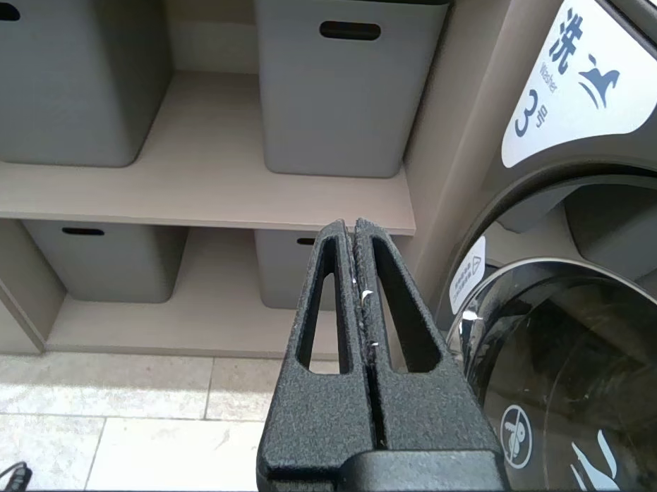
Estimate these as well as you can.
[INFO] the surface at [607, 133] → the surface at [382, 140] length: 0.456 meters
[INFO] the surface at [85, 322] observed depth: 0.998 meters
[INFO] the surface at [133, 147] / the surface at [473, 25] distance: 0.542 meters
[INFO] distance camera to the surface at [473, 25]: 0.516 meters
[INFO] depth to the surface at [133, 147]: 0.746 meters
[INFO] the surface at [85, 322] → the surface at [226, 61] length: 0.649 meters
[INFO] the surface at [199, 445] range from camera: 0.895 meters
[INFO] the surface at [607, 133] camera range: 0.290 meters
